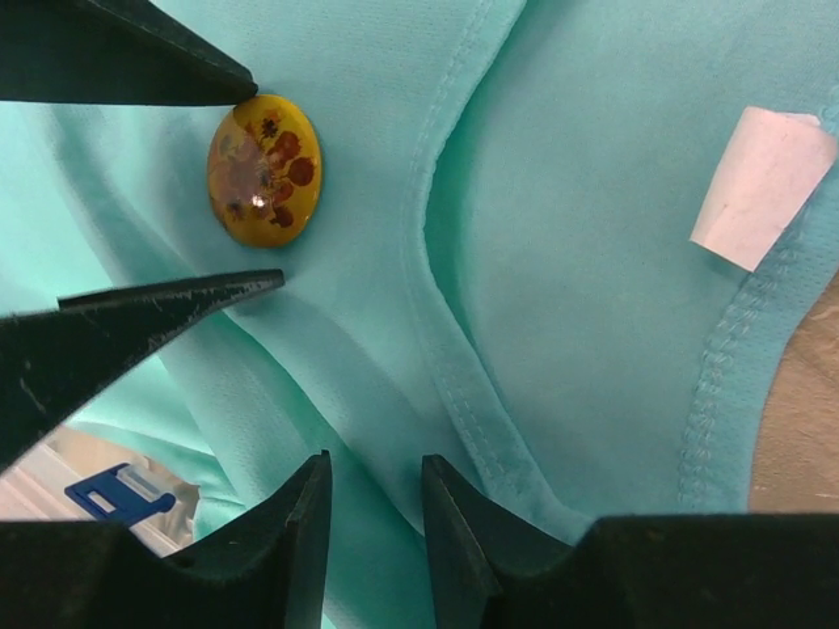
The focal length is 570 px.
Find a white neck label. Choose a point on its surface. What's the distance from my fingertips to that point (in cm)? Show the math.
Where the fingertips would meet: at (376, 462), depth ≈ 14.6 cm
White neck label: at (764, 184), depth ≈ 10.6 cm
Ahead = object depth − fingertip depth = 10.6 − 14.6 = -4.0 cm
Right of the fingertips ≈ 7.4 cm
Down from the fingertips ≈ -6.2 cm
Distance = √(ahead² + right² + down²) = √((-4.0)² + 7.4² + (-6.2)²) = 10.4 cm
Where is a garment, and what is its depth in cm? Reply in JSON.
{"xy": [552, 261], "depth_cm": 13.0}
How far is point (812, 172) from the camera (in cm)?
10.2
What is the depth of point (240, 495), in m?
0.164
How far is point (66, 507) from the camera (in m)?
0.186
